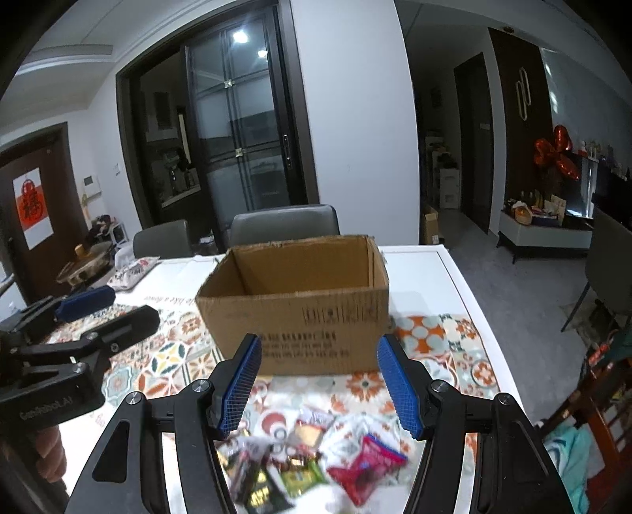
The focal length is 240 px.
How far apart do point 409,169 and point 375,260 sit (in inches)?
45.46

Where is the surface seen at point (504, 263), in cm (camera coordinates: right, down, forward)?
(168.2, -8.0, 175.0)

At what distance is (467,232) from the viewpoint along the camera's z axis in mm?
2385

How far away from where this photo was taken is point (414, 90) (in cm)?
101.2

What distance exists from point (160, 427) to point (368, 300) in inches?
8.76

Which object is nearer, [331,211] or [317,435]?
[317,435]

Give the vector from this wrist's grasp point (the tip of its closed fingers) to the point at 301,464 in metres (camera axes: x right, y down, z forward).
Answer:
(-0.022, 0.177, 0.080)

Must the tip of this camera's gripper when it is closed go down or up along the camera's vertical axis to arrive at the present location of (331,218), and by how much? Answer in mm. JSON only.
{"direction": "up", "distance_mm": 200}

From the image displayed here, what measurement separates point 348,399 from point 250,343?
0.791 ft

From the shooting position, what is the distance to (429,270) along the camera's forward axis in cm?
53.6

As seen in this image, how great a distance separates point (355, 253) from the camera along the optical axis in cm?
38.5

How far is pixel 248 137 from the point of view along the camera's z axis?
4.452ft

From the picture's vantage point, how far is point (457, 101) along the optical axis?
2.268 m

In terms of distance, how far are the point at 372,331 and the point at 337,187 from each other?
1.214 meters

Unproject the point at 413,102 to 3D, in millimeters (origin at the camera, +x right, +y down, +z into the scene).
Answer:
(512, -926, 1017)

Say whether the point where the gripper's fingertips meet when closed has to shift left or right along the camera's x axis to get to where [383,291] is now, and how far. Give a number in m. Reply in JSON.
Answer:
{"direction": "right", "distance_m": 0.066}

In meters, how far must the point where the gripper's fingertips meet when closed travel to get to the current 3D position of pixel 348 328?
0.152

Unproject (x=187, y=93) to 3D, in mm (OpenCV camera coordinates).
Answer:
(-939, -1273, 1192)

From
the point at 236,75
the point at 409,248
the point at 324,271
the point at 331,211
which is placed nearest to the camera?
the point at 324,271

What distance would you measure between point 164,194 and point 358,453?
318.6cm

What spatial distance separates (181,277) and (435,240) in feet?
4.661

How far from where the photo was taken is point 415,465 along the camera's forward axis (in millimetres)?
194

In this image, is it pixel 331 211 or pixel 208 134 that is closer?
pixel 331 211

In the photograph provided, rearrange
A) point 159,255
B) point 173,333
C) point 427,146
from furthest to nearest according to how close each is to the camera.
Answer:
point 427,146, point 159,255, point 173,333

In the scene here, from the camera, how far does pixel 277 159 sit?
55.75 inches

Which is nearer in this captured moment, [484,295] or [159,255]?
[159,255]

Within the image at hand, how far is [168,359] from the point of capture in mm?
383
